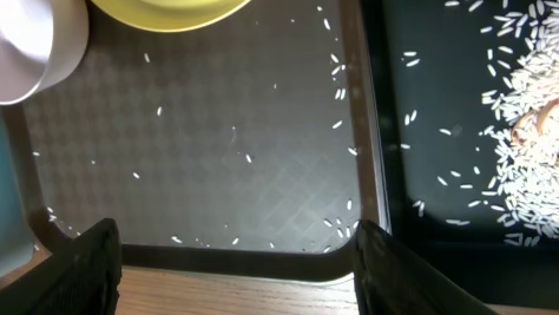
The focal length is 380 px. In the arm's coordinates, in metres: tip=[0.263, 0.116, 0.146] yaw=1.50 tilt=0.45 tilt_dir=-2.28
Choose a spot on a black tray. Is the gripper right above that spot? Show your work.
Black tray: pixel (544, 275)
Spot straight below the gripper: (325, 131)
Gap right in the picture ≈ 0.116 m
Gap up in the picture ≈ -0.066 m
Picture right, in the arm's axes = (cos(yaw), sin(yaw)) = (cos(1.50), sin(1.50)) = (0.071, 0.997)
Picture up, in the arm's axes = (-sin(yaw), cos(yaw)) = (-0.997, 0.071)
Move = gap right × picture right + gap up × picture up = 0.116 × (0.071, 0.997) + (-0.066) × (-0.997, 0.071) = (0.074, 0.111) m
New position = tip + move = (0.263, 0.116) + (0.074, 0.111) = (0.337, 0.227) m
Length of the move = √(0.074² + 0.111²) = 0.133 m
Lined up (within 0.02 m)? 0.133 ≥ 0.02, so no
